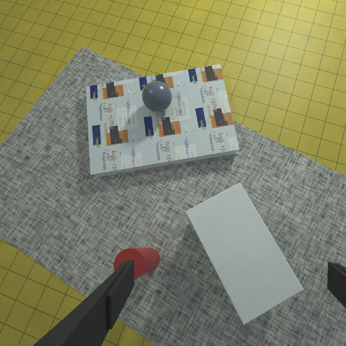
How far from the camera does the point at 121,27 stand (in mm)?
432

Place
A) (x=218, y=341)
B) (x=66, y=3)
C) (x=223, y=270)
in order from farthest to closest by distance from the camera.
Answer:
(x=66, y=3) > (x=218, y=341) > (x=223, y=270)

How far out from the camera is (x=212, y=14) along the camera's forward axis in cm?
41.9

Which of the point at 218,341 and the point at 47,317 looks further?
the point at 47,317

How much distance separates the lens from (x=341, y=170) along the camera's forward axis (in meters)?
0.325

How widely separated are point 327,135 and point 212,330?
11.54 inches

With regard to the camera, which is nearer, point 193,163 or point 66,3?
point 193,163

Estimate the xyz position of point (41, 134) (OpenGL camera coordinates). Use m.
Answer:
(-0.191, 0.057, -0.393)

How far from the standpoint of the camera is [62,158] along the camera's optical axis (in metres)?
0.378

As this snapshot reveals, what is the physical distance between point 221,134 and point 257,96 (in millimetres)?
90

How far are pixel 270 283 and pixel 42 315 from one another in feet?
0.901

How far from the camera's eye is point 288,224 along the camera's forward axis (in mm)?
315

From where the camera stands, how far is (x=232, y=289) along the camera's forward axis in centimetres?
22.0

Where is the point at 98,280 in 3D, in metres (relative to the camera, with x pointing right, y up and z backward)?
(-0.091, -0.133, -0.326)

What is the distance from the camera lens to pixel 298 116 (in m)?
0.353

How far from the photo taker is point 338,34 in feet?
1.251

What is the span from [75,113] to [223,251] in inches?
11.78

